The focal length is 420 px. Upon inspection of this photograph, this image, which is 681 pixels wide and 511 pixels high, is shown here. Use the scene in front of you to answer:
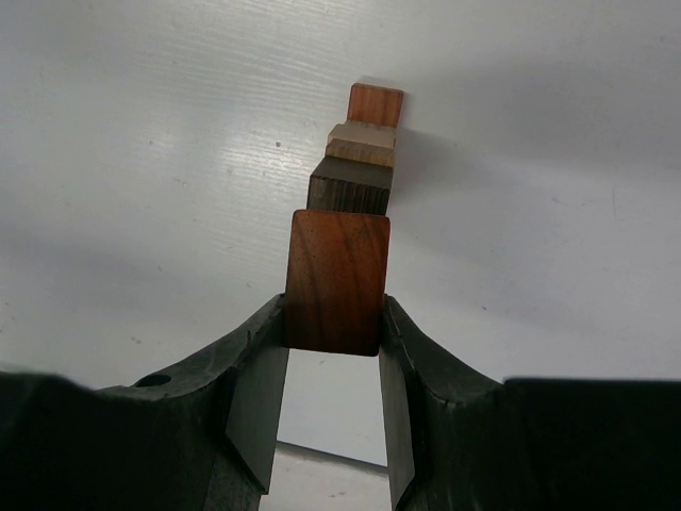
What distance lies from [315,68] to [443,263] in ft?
0.496

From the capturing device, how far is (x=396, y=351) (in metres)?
0.096

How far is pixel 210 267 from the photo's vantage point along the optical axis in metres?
0.318

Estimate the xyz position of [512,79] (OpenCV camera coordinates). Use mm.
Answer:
(92, -98, 235)

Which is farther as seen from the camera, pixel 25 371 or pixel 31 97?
pixel 25 371

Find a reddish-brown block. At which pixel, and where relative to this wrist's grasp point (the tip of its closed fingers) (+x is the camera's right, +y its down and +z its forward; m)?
(337,279), offset (0.002, -0.010, -0.021)

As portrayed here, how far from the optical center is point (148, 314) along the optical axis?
348 mm

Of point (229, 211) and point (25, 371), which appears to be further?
point (25, 371)

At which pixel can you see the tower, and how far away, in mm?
[358,158], 173 mm

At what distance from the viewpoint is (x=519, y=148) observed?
0.251 meters

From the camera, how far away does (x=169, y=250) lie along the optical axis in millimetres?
316

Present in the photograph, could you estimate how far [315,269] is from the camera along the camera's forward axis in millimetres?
129

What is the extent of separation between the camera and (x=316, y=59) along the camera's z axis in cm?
24.3

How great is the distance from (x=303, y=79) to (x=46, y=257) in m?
0.257

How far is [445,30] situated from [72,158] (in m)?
0.261

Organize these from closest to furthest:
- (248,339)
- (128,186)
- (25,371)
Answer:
(248,339) → (128,186) → (25,371)

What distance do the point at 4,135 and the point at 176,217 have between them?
0.130 meters

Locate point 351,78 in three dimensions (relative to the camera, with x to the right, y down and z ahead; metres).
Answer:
(0.002, -0.103, 0.245)

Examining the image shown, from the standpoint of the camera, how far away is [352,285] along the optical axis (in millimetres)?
129
